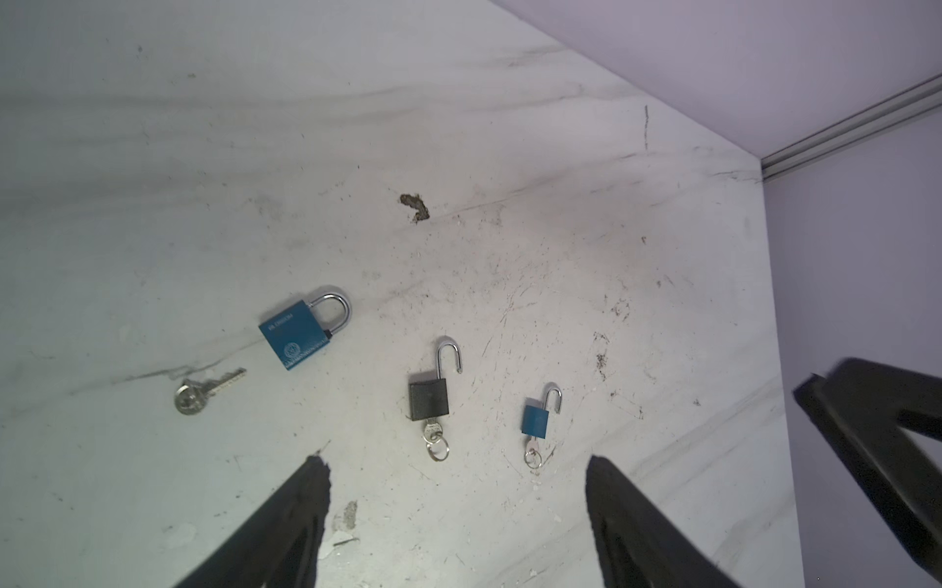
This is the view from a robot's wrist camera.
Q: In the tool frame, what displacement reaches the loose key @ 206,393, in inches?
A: left: 6.9 inches, down: 3.0 inches, forward: 4.5 inches
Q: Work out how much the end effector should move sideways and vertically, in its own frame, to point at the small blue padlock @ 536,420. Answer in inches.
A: right: 2.8 inches, down: 6.1 inches
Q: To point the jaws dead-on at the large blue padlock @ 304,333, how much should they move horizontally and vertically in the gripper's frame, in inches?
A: left: 4.5 inches, down: 2.0 inches
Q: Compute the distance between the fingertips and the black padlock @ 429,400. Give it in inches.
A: 7.4 inches
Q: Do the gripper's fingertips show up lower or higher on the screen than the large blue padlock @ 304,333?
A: lower
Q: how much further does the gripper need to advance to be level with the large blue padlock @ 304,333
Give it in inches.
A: 5.8 inches
